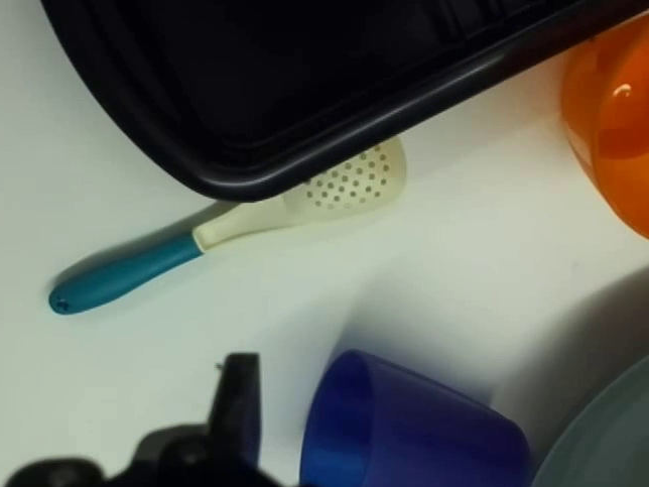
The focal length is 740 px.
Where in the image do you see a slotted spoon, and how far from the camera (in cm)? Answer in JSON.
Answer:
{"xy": [134, 273], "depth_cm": 30.7}

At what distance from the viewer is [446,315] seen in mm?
328

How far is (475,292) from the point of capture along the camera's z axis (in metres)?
0.33

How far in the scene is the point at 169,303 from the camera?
0.33 m

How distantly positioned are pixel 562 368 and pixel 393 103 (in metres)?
0.15

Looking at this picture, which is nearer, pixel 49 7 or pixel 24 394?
pixel 49 7

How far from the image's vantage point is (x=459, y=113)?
300 mm

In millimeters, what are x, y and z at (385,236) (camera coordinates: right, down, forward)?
(26, -3, 316)

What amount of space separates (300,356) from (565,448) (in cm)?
12.5

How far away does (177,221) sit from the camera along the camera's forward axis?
313mm

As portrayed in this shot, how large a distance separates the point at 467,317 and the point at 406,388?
5.4 cm

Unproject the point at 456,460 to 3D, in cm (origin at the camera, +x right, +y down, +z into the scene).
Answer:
(5.1, 8.4, 28.3)

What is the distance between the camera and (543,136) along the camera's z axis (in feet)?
0.99

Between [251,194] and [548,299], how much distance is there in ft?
0.46

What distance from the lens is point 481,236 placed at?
31.6cm

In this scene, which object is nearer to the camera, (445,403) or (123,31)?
(123,31)

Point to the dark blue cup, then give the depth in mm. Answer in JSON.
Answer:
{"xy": [431, 465], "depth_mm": 277}

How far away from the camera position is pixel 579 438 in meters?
0.33
